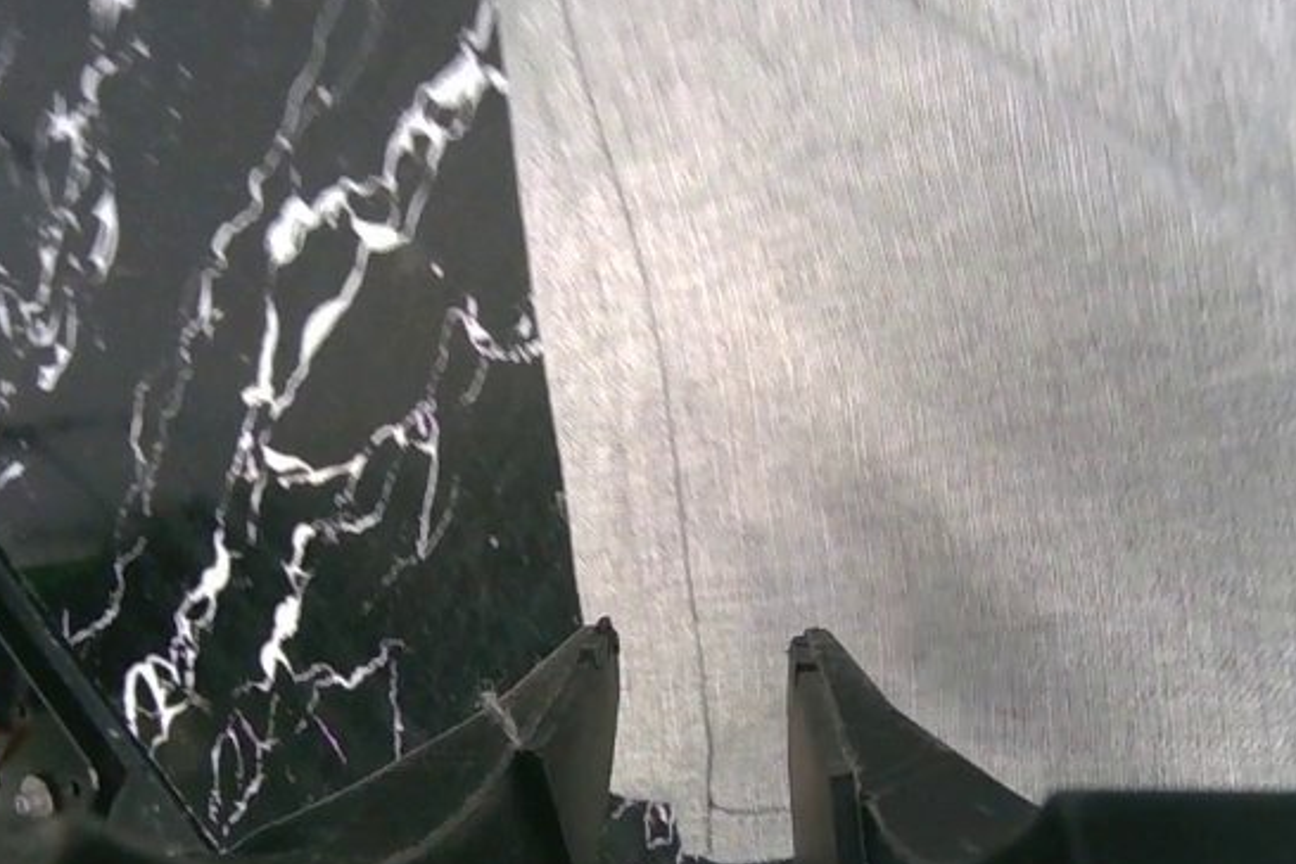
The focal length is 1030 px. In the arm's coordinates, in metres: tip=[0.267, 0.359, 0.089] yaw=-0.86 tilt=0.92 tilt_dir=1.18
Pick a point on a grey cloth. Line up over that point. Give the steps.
Grey cloth: at (1150, 290)
Spot straight below the gripper: (870, 591)
Offset right in the image ≈ 0.050 m
Offset up in the image ≈ 0.056 m
Image right, in the arm's axes = (cos(yaw), sin(yaw)) = (cos(-0.86), sin(-0.86)) = (0.652, -0.758)
Image up, in the arm's axes = (-sin(yaw), cos(yaw)) = (0.758, 0.652)
Move = offset right × image right + offset up × image up = 0.050 × (0.652, -0.758) + 0.056 × (0.758, 0.652) = (0.075, -0.001) m
Target = tip + move = (0.267, 0.359) + (0.075, -0.001) = (0.342, 0.358) m
Length of the move = √(0.075² + (-0.001)²) = 0.075 m
Lined up before moving (within 0.02 m)? 0.075 ≥ 0.02, so no
